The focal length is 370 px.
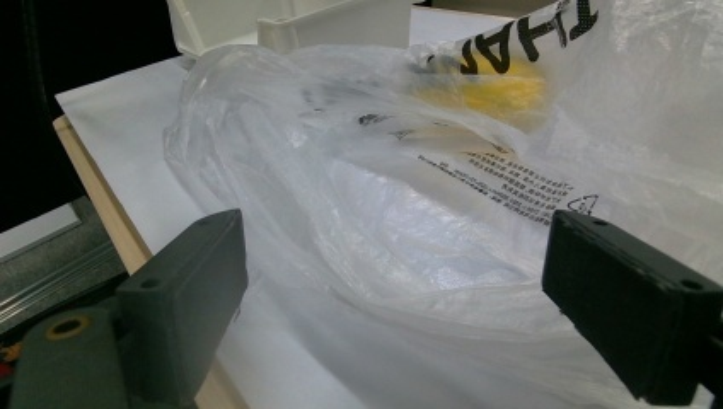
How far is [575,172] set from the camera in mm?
219

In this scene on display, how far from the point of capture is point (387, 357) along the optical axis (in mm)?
160

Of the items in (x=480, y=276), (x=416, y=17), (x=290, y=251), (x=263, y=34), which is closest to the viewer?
(x=480, y=276)

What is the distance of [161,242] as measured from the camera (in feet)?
0.768

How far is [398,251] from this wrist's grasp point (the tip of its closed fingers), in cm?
9.2

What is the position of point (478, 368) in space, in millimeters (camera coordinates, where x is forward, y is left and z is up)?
(151, -48, -68)

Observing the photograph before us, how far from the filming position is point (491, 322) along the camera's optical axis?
0.161m

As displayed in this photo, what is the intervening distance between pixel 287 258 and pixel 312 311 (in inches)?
1.59

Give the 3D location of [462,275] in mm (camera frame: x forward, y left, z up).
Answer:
(184, -51, -36)

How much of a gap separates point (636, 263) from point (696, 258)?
149 mm

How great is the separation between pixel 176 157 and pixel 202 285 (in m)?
0.270

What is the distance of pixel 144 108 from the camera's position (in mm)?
406

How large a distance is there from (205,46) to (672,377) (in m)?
0.602

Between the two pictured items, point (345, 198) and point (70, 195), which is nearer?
point (345, 198)

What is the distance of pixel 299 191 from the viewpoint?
0.241 meters

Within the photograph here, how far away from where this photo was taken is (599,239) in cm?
7.8

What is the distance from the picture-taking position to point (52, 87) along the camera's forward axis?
100.1cm

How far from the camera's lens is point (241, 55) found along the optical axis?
1.048 ft

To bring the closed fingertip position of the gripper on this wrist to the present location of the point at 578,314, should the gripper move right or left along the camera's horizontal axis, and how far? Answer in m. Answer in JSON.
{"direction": "right", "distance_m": 0.041}

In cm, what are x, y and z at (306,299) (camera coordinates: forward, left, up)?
(18.8, 2.8, -4.8)

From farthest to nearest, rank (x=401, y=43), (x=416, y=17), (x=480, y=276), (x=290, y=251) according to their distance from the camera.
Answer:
1. (x=416, y=17)
2. (x=401, y=43)
3. (x=290, y=251)
4. (x=480, y=276)

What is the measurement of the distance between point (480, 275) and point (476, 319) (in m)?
0.027

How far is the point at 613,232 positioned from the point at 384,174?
0.573ft

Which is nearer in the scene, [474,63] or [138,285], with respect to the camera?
[138,285]

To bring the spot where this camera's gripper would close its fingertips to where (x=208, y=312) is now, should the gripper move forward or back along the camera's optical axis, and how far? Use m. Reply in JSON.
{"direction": "back", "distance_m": 0.035}

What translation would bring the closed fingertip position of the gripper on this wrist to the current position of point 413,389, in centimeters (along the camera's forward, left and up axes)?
(3.6, -1.2, -6.8)

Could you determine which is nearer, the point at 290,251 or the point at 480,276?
the point at 480,276
